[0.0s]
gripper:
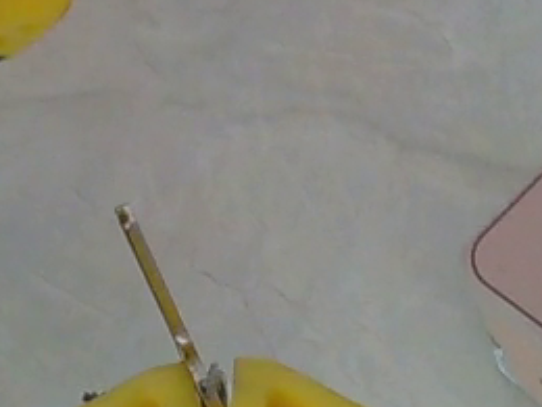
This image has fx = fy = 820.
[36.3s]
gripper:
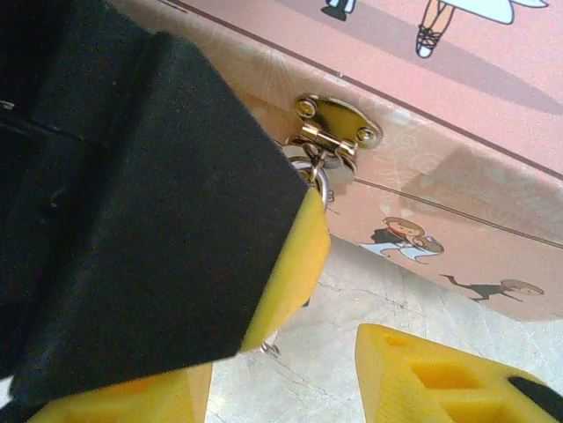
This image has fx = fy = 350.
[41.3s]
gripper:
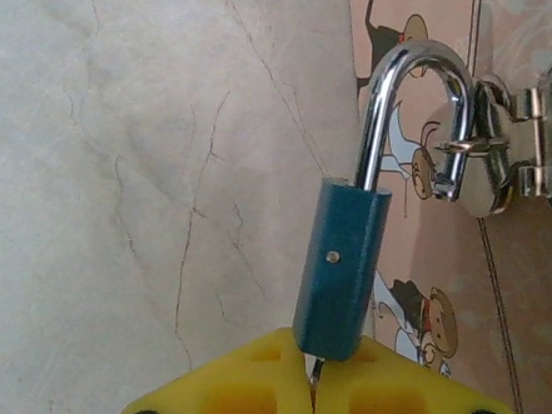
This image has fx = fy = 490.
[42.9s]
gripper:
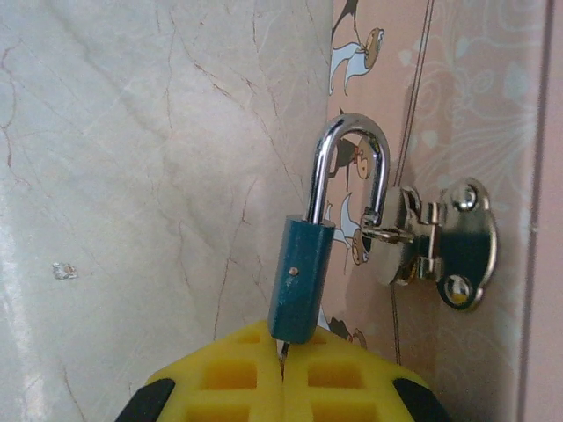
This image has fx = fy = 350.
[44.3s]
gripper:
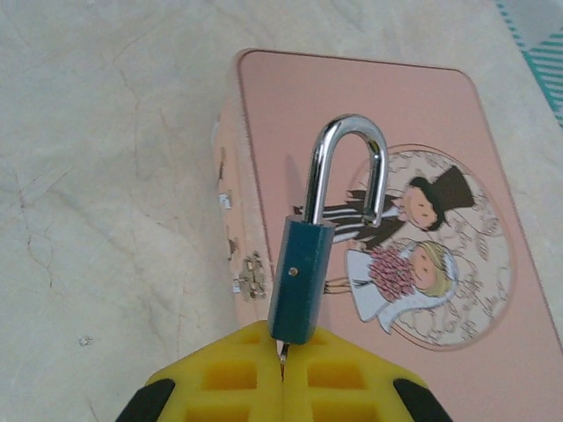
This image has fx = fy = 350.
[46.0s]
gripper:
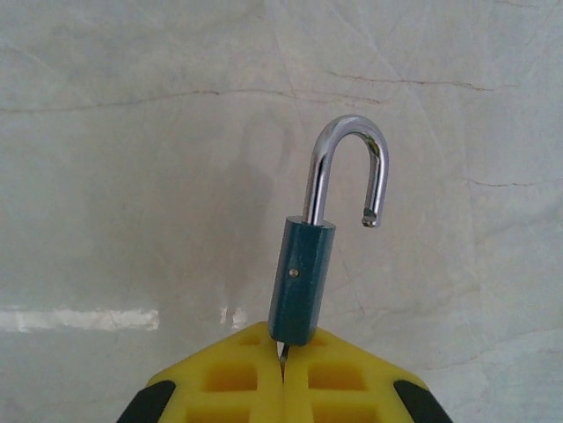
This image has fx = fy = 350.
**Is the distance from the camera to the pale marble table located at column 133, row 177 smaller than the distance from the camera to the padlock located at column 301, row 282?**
no

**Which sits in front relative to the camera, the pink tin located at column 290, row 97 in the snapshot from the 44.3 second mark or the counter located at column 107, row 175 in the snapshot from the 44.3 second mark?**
pink tin

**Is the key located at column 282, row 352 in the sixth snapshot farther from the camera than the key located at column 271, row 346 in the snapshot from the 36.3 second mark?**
no

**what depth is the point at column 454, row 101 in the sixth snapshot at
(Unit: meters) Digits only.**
0.119

